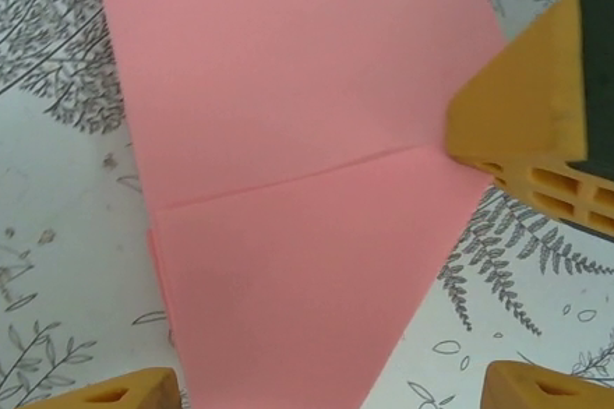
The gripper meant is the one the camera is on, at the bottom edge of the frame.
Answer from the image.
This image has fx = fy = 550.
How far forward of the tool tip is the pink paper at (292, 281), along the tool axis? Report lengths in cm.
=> 4.2 cm
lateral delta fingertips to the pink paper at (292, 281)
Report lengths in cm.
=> left 0.9 cm
